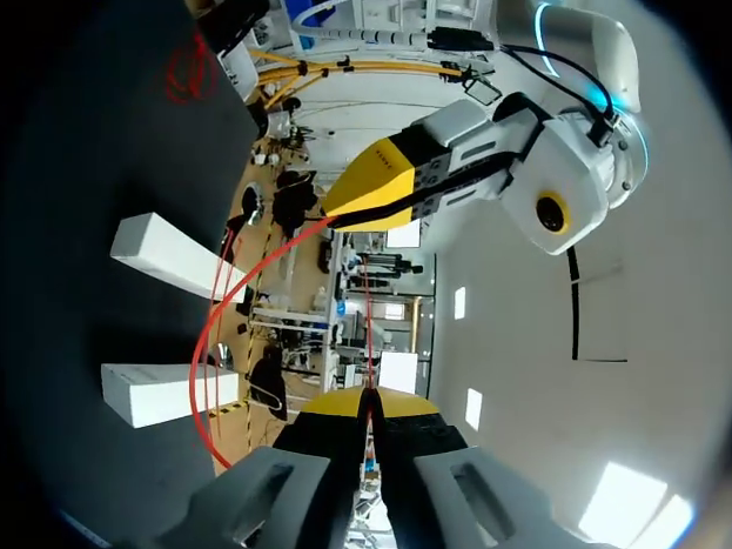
Can you tell how far the spot at pixel (498, 275) is from the camera, in cm?
=> 297
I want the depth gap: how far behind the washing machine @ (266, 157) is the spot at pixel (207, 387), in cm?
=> Can't see any washing machine.
depth of the spot at pixel (517, 415) relative to the white boxes @ (166, 253), how much more
In cm, please.
=> 165
How much distance separates the camera from the spot at pixel (487, 216), in cm?
=> 344
